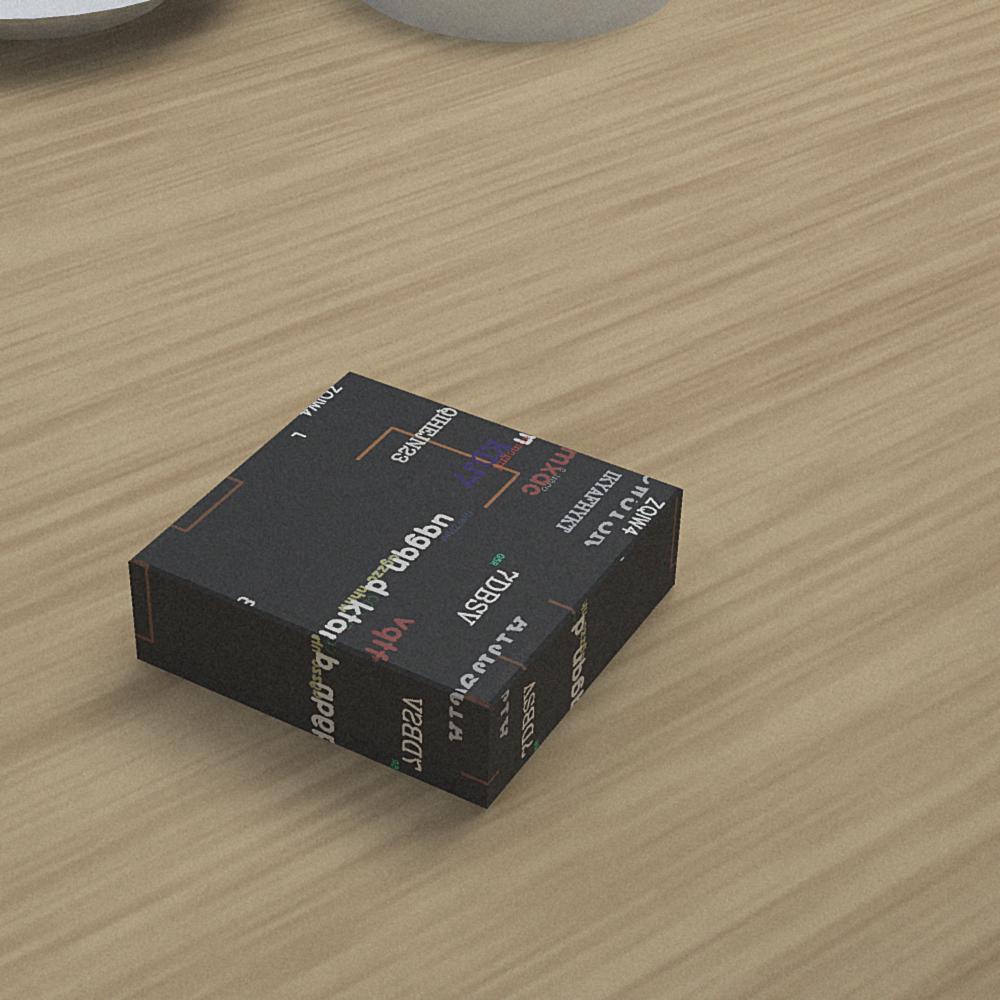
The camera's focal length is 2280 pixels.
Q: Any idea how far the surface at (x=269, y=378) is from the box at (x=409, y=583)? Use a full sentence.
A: The segment joining the surface at (x=269, y=378) and the box at (x=409, y=583) has a length of 120 millimetres.
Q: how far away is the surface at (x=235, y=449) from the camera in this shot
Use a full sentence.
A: From the viewpoint of this photo, the surface at (x=235, y=449) is 526 millimetres away.
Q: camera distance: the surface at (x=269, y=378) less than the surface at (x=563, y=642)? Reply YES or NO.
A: NO
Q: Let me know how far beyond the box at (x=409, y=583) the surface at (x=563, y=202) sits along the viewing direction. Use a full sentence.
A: The distance from the camera to the surface at (x=563, y=202) exceeds that to the box at (x=409, y=583) by 176 millimetres.
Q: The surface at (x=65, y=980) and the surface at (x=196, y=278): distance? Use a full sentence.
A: In the real scene, the surface at (x=65, y=980) and the surface at (x=196, y=278) are separated by 234 millimetres, point to point.
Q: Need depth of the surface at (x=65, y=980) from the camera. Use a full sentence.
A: In camera coordinates, the surface at (x=65, y=980) has a depth of 398 millimetres.
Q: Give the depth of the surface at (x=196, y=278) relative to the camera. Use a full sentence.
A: In this image, the depth of the surface at (x=196, y=278) is roughly 585 millimetres.
